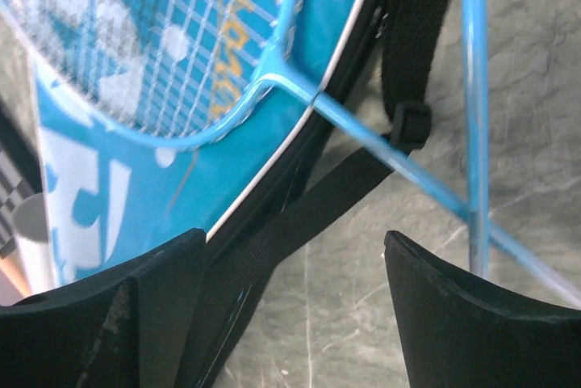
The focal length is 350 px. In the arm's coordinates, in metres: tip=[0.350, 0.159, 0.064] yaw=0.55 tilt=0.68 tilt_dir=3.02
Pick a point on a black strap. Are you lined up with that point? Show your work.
Black strap: at (314, 211)
Going straight down, the gripper lands at: (322, 212)
Error right in the image ≈ -0.004 m
Error up in the image ≈ -0.001 m
Image right, in the arm's axes = (cos(yaw), sin(yaw)) = (cos(0.55), sin(0.55)) = (0.853, 0.523)
Image up, in the arm's axes = (-sin(yaw), cos(yaw)) = (-0.523, 0.853)
Move = error right * image right + error up * image up = -0.004 * (0.853, 0.523) + (-0.001) * (-0.523, 0.853) = (-0.003, -0.003) m
New position = tip + move = (0.350, 0.159) + (-0.003, -0.003) = (0.347, 0.156) m
Distance to move = sqrt((-0.003)^2 + (-0.003)^2) = 0.004 m
Lined up (within 0.02 m)? 0.004 < 0.02, so yes
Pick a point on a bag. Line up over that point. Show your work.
Bag: at (95, 178)
Going straight down, the gripper lands at: (322, 212)
Error right in the image ≈ -0.165 m
Error up in the image ≈ -0.014 m, after correcting for the viewing angle (in raw pixels, the point is above the landing spot)
Image right, in the arm's axes = (cos(yaw), sin(yaw)) = (cos(0.55), sin(0.55)) = (0.853, 0.523)
Image up, in the arm's axes = (-sin(yaw), cos(yaw)) = (-0.523, 0.853)
Move = error right * image right + error up * image up = -0.165 * (0.853, 0.523) + (-0.014) * (-0.523, 0.853) = (-0.133, -0.098) m
New position = tip + move = (0.350, 0.159) + (-0.133, -0.098) = (0.217, 0.061) m
Distance to move = sqrt((-0.133)^2 + (-0.098)^2) = 0.165 m
Lined up to begin with (within 0.02 m)? 0.165 >= 0.02, so no
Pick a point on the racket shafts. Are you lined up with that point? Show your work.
Racket shafts: at (394, 158)
Going straight down, the gripper lands at: (322, 212)
Error right in the image ≈ 0.029 m
Error up in the image ≈ 0.030 m
Image right, in the arm's axes = (cos(yaw), sin(yaw)) = (cos(0.55), sin(0.55)) = (0.853, 0.523)
Image up, in the arm's axes = (-sin(yaw), cos(yaw)) = (-0.523, 0.853)
Move = error right * image right + error up * image up = 0.029 * (0.853, 0.523) + 0.030 * (-0.523, 0.853) = (0.009, 0.041) m
New position = tip + move = (0.350, 0.159) + (0.009, 0.041) = (0.359, 0.200) m
Distance to move = sqrt(0.009^2 + 0.041^2) = 0.042 m
Lined up (within 0.02 m)? 0.042 >= 0.02, so no
